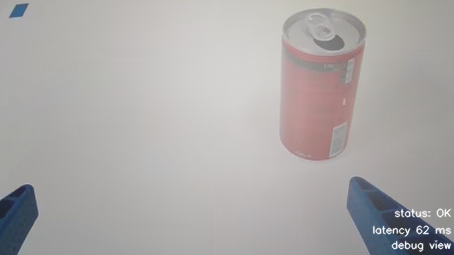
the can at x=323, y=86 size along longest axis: 0.109 m
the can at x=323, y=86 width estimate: 0.049 m
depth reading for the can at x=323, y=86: 0.266 m
